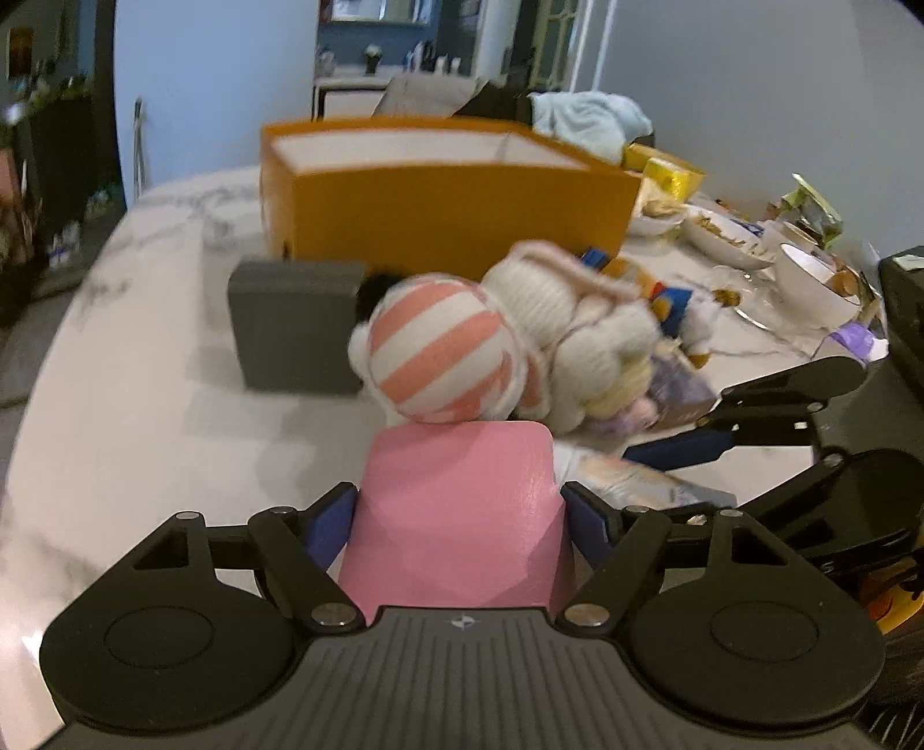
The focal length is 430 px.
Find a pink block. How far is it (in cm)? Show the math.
Pixel: (462, 507)
Edges: (352, 526), (564, 513)
Size in the image = √((564 - 352)² + (526 - 513)²) = 212 px
Real size ≈ 6.4 cm
Distance from the camera = focal length · real size / size in the image = 430 · 6.4 / 212 = 13.0 cm
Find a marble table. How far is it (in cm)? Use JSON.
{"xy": [144, 404], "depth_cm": 21.8}
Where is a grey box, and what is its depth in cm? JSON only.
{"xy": [294, 326], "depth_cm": 21.7}
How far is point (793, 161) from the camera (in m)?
0.681
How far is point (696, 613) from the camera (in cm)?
5.4
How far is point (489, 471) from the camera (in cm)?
13.0
